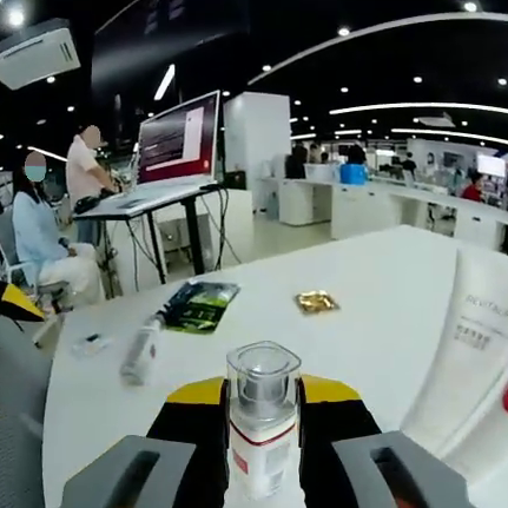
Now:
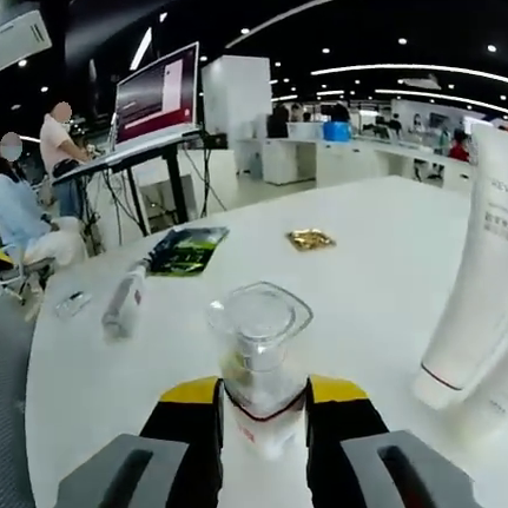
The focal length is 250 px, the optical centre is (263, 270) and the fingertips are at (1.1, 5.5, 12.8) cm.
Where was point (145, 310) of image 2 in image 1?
[159, 362]
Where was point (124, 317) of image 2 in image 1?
[139, 368]
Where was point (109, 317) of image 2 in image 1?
[125, 368]
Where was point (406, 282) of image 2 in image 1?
[401, 348]
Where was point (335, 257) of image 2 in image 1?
[338, 321]
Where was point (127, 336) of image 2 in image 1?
[142, 383]
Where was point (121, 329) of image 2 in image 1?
[137, 378]
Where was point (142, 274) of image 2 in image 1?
[157, 328]
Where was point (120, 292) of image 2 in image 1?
[137, 346]
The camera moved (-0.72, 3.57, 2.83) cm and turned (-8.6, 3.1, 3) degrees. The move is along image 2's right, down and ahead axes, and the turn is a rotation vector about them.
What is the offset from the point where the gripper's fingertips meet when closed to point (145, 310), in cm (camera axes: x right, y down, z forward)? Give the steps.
Match in image 1: (159, 362)
Lens distortion: too large to triangulate
Depth by eye ≈ 26.7 cm
Right of the camera ≈ -13.9 cm
Down from the camera ≈ 4.6 cm
From the fingertips = (right, down, depth) - fingertips = (-13.9, 4.6, 26.7) - (1.1, 5.5, 12.8) = (-15.0, -0.9, 13.9) cm
Between the fingers? no
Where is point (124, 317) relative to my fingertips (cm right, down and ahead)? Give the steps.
Match in image 1: (139, 368)
Lens distortion: too large to triangulate
Depth by eye ≈ 23.3 cm
Right of the camera ≈ -14.9 cm
Down from the camera ≈ 5.0 cm
From the fingertips = (right, down, depth) - fingertips = (-14.9, 5.0, 23.3) - (1.1, 5.5, 12.8) = (-16.0, -0.5, 10.5) cm
Between the fingers? no
